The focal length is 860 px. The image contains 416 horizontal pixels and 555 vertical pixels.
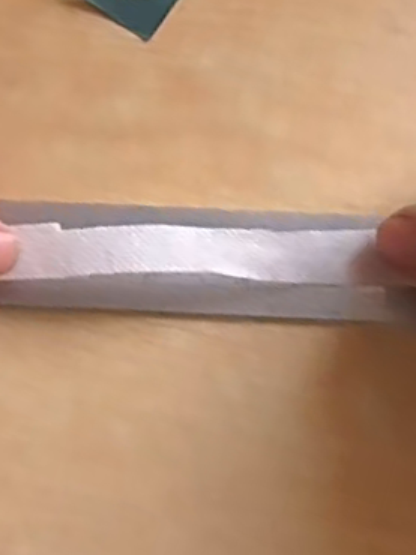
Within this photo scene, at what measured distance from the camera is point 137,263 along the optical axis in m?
0.23

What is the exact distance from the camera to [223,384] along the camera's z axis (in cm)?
23.8

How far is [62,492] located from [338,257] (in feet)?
0.31

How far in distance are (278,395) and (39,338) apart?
0.07m

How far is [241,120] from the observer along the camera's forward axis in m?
0.25

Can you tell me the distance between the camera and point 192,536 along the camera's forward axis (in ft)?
0.76

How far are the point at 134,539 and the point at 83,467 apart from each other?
0.86 inches

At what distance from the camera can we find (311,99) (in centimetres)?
24.9

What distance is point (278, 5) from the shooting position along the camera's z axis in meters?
0.25

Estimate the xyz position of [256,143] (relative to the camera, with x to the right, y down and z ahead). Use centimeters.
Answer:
(1.4, -3.9, 24.8)

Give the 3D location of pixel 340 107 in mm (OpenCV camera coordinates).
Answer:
(38, -49, 249)

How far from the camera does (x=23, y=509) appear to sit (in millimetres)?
231

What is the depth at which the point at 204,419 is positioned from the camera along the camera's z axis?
23.6 cm

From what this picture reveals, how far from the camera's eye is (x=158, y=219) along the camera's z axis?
0.23 metres

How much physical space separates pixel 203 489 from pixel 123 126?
101 millimetres

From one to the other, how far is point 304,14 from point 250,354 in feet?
0.33

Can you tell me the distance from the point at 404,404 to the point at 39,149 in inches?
4.82

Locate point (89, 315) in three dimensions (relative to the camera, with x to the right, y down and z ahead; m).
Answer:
(-0.033, 0.010, 0.239)
